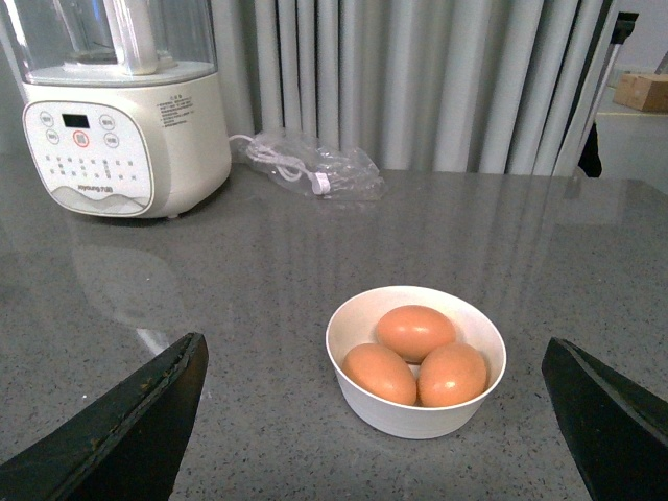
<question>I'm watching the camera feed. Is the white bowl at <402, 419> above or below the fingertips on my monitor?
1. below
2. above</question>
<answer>1</answer>
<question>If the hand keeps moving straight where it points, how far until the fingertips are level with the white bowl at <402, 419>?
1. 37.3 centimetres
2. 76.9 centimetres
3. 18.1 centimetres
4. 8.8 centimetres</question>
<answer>4</answer>
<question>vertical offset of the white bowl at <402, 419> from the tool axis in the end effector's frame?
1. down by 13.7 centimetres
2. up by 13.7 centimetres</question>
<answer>1</answer>
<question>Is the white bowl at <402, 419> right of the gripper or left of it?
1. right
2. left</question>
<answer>1</answer>
